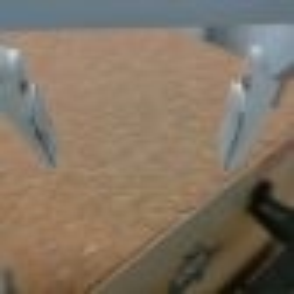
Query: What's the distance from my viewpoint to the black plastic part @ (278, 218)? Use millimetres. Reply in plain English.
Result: 348 mm from the camera.
